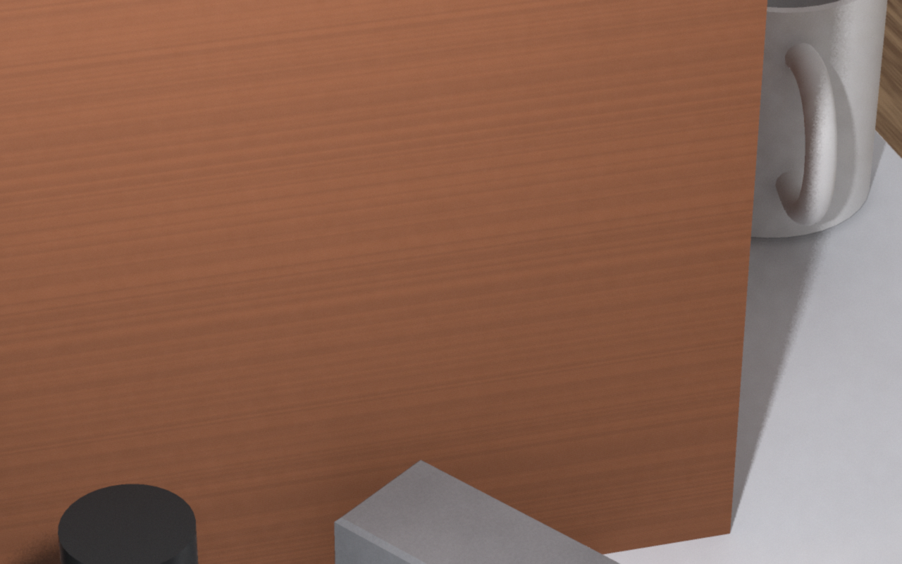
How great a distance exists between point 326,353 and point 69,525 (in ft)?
0.491

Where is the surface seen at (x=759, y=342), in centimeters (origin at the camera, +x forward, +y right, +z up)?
(95.4, 9.6, -1.9)

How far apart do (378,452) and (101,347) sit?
0.285 feet

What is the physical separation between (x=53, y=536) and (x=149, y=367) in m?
0.058

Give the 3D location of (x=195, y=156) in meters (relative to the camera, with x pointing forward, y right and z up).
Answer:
(0.761, -0.063, 0.031)

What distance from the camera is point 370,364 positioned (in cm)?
81.0

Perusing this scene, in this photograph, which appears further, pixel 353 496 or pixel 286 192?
pixel 353 496

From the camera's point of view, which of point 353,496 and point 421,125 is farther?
point 353,496

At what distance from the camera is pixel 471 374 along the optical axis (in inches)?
32.32

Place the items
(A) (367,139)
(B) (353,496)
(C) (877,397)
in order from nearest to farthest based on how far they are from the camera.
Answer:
(A) (367,139)
(B) (353,496)
(C) (877,397)

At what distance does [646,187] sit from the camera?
80.1 cm

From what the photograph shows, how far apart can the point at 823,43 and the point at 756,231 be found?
7.2 centimetres

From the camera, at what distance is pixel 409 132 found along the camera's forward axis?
0.773 m

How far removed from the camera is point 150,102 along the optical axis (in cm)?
74.9

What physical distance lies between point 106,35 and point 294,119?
5.5 centimetres

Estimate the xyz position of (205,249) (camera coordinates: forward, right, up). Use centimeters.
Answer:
(77.7, -6.2, 0.8)

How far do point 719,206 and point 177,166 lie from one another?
14.8 centimetres

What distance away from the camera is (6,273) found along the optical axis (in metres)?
0.766

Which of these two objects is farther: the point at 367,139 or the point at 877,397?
the point at 877,397

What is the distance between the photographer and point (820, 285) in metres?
0.979

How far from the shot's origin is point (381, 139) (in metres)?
0.772

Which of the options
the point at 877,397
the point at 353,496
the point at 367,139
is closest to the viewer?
the point at 367,139

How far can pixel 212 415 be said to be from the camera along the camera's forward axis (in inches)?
31.76
